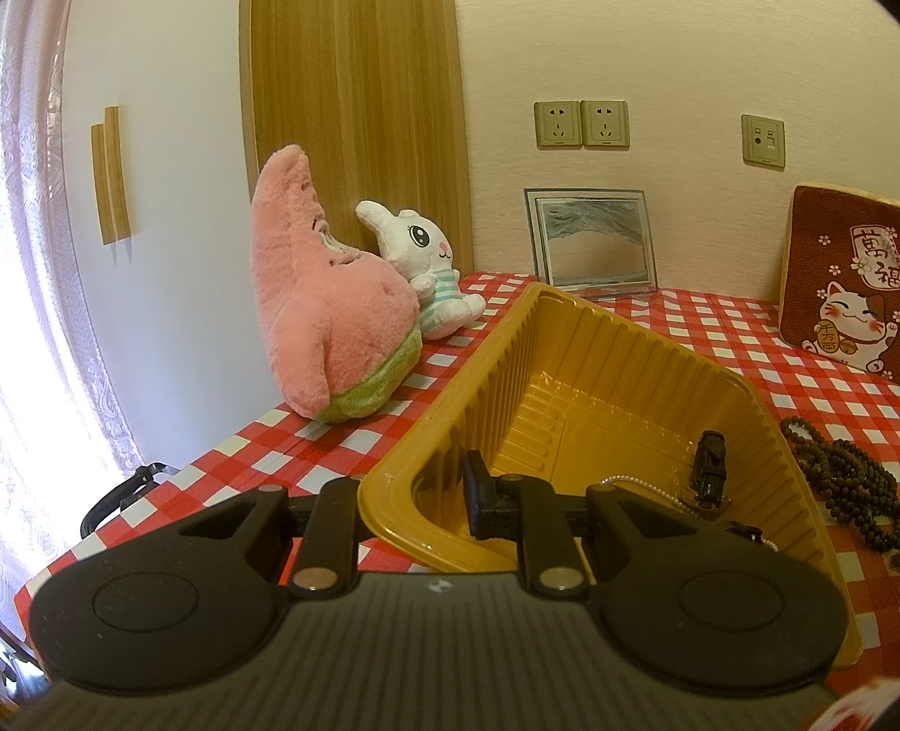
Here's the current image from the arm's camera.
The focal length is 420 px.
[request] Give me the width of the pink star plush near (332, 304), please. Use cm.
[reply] 12 centimeters
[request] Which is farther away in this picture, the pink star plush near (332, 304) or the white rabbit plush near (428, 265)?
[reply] the white rabbit plush
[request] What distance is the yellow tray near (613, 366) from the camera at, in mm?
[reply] 312 millimeters
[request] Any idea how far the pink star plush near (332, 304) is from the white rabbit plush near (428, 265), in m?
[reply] 0.20 meters
